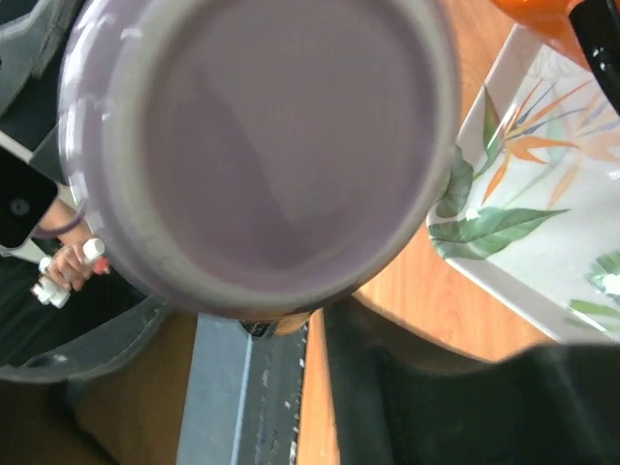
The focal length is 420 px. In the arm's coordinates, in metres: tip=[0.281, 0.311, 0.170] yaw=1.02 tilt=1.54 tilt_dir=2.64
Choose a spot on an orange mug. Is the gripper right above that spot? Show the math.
Orange mug: pixel (613, 34)
Where the gripper would land: (516, 354)
Gap right in the picture ≈ 0.112 m
Gap up in the picture ≈ 0.066 m
Picture right, in the arm's axes = (cos(yaw), sin(yaw)) = (cos(1.02), sin(1.02)) = (0.523, 0.852)
Picture up, in the arm's axes = (-sin(yaw), cos(yaw)) = (-0.852, 0.523)
Move = gap right × picture right + gap up × picture up = 0.112 × (0.523, 0.852) + 0.066 × (-0.852, 0.523) = (0.002, 0.130) m
Goal = tip + move = (0.281, 0.311) + (0.002, 0.130) = (0.283, 0.441) m
Length of the move = √(0.002² + 0.130²) = 0.130 m
Lined up (within 0.02 m)? 0.130 ≥ 0.02, so no
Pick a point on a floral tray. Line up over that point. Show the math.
Floral tray: pixel (550, 218)
Where the gripper would land: (516, 354)
Gap right in the picture ≈ 0.043 m
Gap up in the picture ≈ 0.057 m
Picture right, in the arm's axes = (cos(yaw), sin(yaw)) = (cos(1.02), sin(1.02)) = (0.523, 0.852)
Picture up, in the arm's axes = (-sin(yaw), cos(yaw)) = (-0.852, 0.523)
Move = gap right × picture right + gap up × picture up = 0.043 × (0.523, 0.852) + 0.057 × (-0.852, 0.523) = (-0.026, 0.066) m
Goal = tip + move = (0.281, 0.311) + (-0.026, 0.066) = (0.255, 0.377) m
Length of the move = √((-0.026)² + 0.066²) = 0.071 m
Already lined up (within 0.02 m)? 0.071 ≥ 0.02, so no
